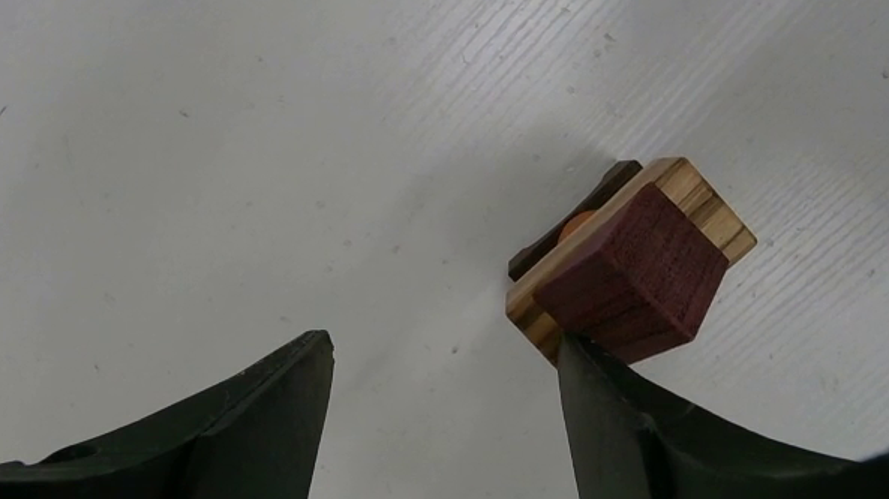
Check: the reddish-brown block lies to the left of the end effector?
No.
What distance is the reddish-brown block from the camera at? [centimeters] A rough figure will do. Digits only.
13
